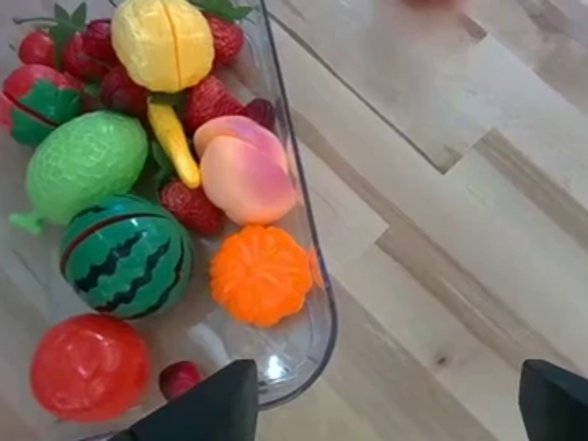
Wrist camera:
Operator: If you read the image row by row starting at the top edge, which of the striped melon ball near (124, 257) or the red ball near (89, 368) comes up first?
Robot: The striped melon ball
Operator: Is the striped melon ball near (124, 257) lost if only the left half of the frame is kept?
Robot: No
